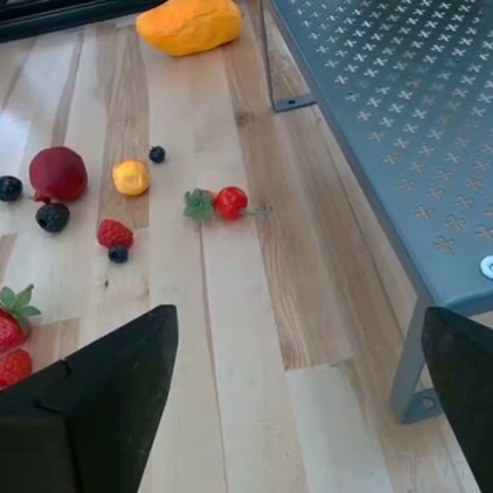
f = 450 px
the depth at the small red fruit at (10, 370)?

285 mm, roughly.

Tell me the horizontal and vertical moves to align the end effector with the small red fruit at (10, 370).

That's 172 mm left and 118 mm down.

